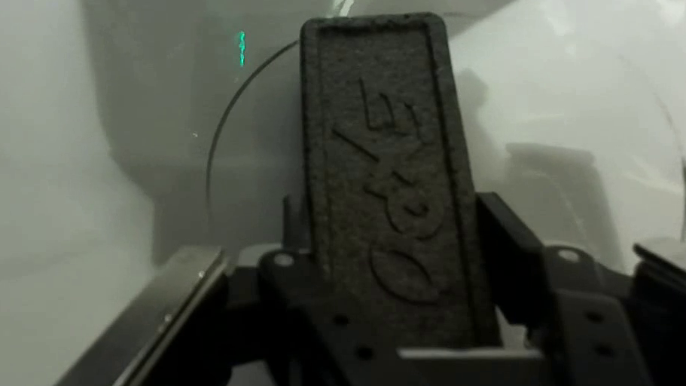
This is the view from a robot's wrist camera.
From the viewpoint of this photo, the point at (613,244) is eighteen centimetres away.
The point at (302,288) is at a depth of eleven centimetres.
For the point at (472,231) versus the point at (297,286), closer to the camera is the point at (297,286).
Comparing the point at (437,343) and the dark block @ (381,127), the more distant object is the dark block @ (381,127).
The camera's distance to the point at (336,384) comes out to eight centimetres.
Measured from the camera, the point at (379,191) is fifteen centimetres away.
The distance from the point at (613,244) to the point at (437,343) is eight centimetres.
